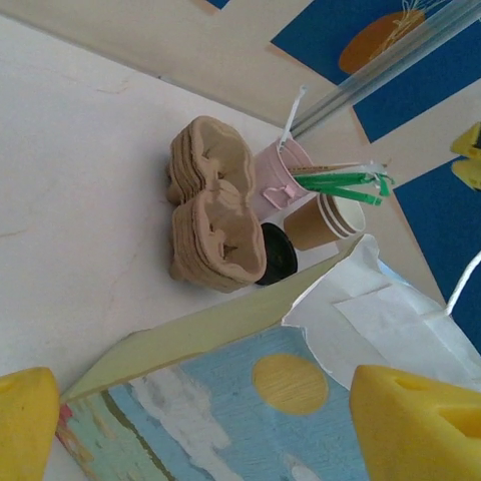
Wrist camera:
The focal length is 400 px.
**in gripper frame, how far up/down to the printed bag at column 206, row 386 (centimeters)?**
6.7 centimeters down

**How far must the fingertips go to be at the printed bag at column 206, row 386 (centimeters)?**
about 9.3 centimeters

